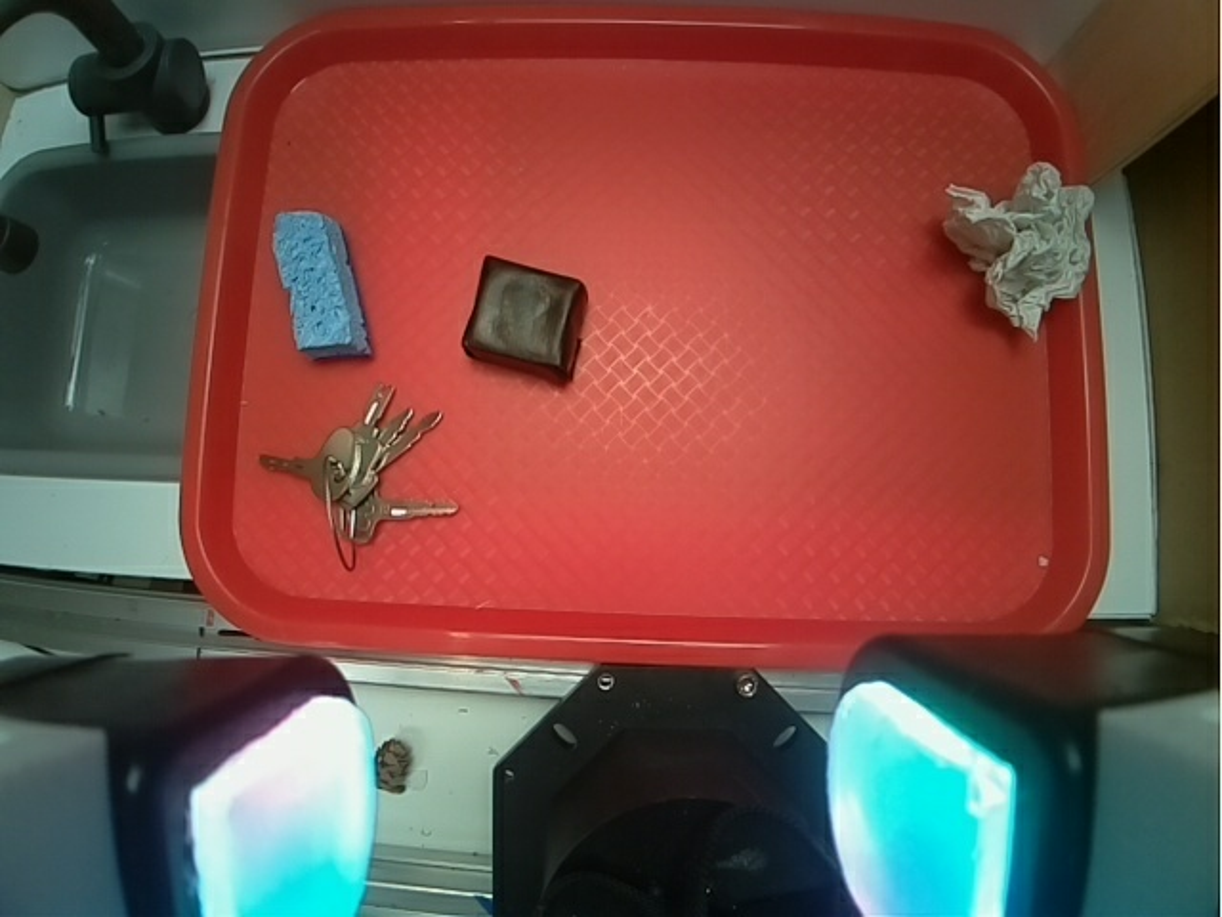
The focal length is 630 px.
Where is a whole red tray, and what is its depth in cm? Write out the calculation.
Pixel: (802, 574)
Edge pixels: (200, 323), (1099, 346)
Span in pixels = √((1099 − 200)² + (346 − 323)²) = 899 px
True span ≈ 42.0 cm
Distance = focal length × true span / span in pixels = 630 × 42.0 / 899 = 29.4 cm
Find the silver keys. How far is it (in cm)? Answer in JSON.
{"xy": [359, 478], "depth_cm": 28.7}
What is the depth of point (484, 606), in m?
0.287
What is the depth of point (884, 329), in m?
0.291
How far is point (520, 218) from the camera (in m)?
0.300
